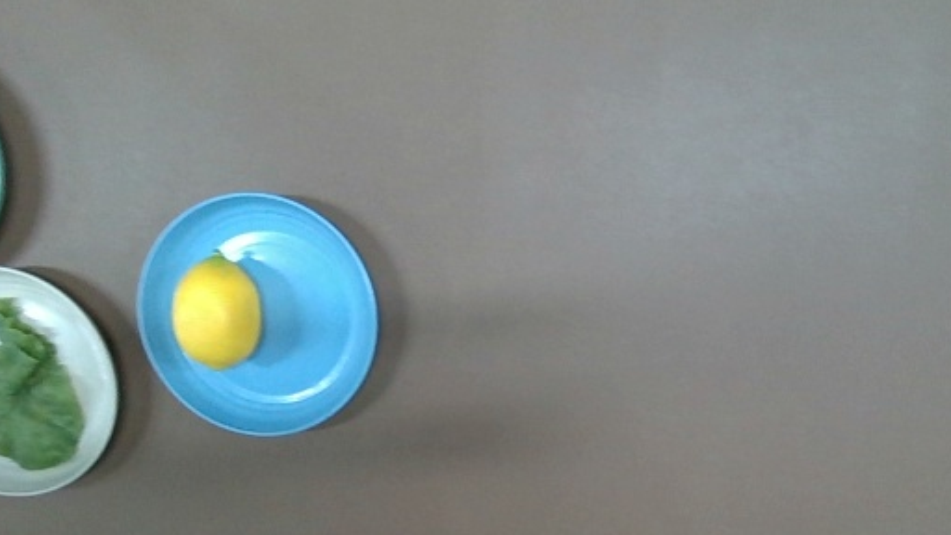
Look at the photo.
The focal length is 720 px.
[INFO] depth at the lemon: 54.2 cm
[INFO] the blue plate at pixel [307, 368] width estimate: 19.8 cm
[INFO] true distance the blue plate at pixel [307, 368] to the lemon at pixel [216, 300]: 9.1 cm
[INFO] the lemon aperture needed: 6.6 cm
